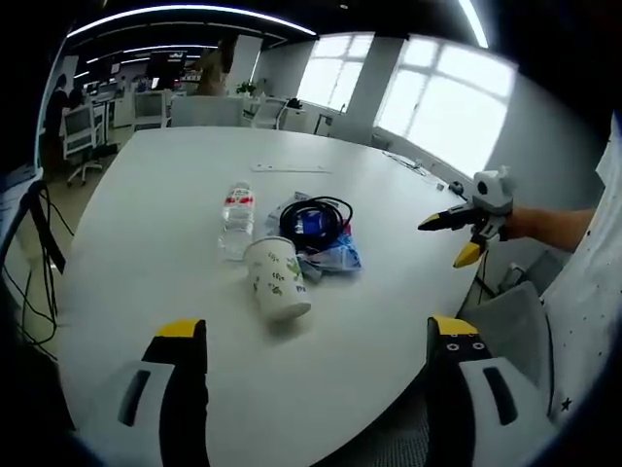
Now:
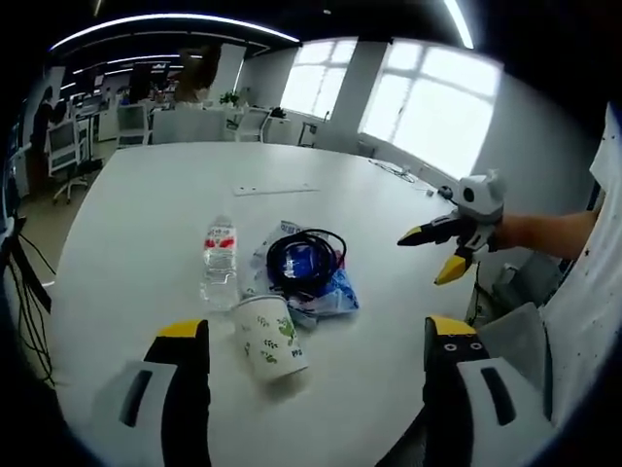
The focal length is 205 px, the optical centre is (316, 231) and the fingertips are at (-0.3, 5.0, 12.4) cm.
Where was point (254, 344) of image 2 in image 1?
[263, 278]
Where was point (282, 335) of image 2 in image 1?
[289, 270]
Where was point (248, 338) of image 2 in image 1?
[258, 272]
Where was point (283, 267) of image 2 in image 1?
[294, 227]
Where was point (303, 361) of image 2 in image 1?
[306, 297]
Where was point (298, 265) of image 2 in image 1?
[308, 226]
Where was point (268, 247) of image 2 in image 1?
[282, 210]
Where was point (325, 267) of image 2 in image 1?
[332, 228]
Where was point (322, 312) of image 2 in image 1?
[327, 267]
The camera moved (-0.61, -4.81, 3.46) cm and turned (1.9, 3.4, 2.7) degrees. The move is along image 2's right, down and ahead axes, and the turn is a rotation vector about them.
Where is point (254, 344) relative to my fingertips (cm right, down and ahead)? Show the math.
Same point in image 1: (263, 278)
Lens distortion: too large to triangulate
Estimated depth ≈ 16.4 cm
Right of the camera ≈ -5.9 cm
Down from the camera ≈ 10.6 cm
From the fingertips = (right, down, depth) - fingertips = (-5.9, 10.6, 16.4) - (-0.3, 5.0, 12.4) = (-5.6, 5.6, 4.0) cm
Between the fingers? no
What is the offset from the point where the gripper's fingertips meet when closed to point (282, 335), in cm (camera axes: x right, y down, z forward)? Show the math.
Same point in image 1: (289, 270)
Lens distortion: too large to triangulate
Estimated depth ≈ 17.5 cm
Right of the camera ≈ -3.3 cm
Down from the camera ≈ 9.8 cm
From the fingertips = (right, down, depth) - fingertips = (-3.3, 9.8, 17.5) - (-0.3, 5.0, 12.4) = (-3.0, 4.8, 5.1) cm
Between the fingers? no
